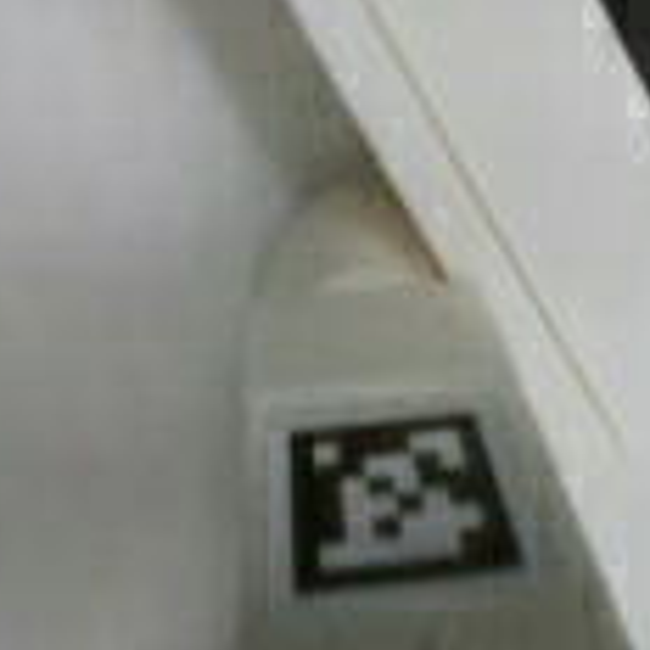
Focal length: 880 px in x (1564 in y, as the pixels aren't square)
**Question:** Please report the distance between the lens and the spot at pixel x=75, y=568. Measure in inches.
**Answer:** 5.8in.

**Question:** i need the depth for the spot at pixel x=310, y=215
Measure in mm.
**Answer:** 134mm.

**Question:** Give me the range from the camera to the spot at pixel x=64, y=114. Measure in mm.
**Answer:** 134mm.

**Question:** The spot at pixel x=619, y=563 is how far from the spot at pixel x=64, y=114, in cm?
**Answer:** 8.9cm.

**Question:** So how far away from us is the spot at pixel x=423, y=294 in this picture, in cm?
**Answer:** 11.4cm.

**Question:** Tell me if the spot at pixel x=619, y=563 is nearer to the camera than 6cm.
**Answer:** No.

